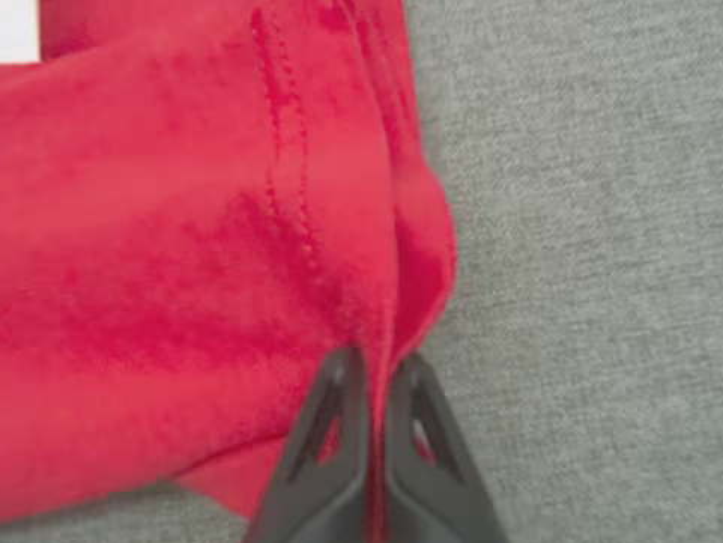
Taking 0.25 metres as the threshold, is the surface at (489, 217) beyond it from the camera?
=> No.
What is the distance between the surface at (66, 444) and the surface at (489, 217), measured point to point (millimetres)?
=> 82 millimetres.
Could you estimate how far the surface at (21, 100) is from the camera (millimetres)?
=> 142 millimetres.
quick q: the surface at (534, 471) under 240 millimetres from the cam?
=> Yes.
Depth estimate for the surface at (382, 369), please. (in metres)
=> 0.103 metres.
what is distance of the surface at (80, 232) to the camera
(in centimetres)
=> 12.8 centimetres.
